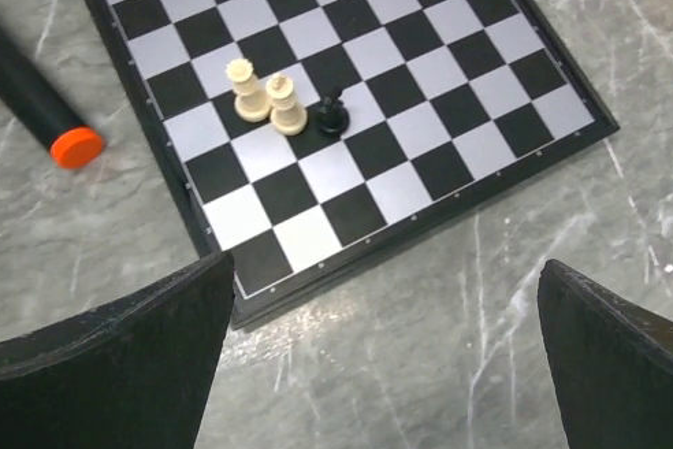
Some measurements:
The orange cap is approximately 1.3 in in width.
Relative to the camera, the orange cap sits at a depth of 14.5 in.
